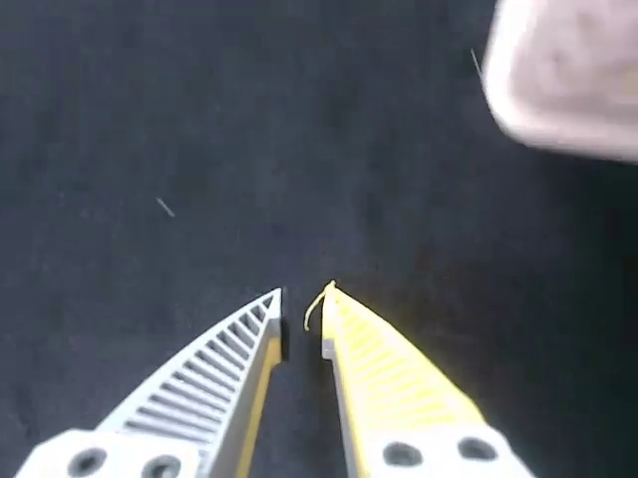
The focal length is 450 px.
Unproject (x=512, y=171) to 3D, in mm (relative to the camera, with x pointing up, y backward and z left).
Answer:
(20, -144, -65)

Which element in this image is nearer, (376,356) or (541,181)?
(376,356)

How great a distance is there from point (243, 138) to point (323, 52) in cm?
4.3

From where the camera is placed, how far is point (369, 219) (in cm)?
14.8

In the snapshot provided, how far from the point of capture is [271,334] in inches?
4.58

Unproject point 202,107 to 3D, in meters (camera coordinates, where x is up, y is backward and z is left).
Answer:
(0.046, -0.165, 0.038)

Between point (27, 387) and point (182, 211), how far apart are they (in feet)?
0.259

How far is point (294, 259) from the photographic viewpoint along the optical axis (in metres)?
0.149

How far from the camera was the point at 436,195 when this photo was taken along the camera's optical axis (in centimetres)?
14.6

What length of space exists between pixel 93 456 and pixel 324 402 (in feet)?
0.258

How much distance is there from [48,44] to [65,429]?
0.481ft

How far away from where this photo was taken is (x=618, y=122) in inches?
5.38

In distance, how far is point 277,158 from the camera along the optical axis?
157 millimetres

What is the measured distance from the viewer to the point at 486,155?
14.6 centimetres

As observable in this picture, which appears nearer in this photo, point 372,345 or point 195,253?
point 372,345

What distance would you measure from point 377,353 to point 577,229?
8.0 centimetres

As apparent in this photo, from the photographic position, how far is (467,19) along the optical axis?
15.7cm

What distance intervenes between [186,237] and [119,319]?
3.5cm

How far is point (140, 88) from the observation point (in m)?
0.171

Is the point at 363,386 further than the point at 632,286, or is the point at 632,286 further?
the point at 632,286

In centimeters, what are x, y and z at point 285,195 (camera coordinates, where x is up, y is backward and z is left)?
(1.3, -15.4, 0.8)
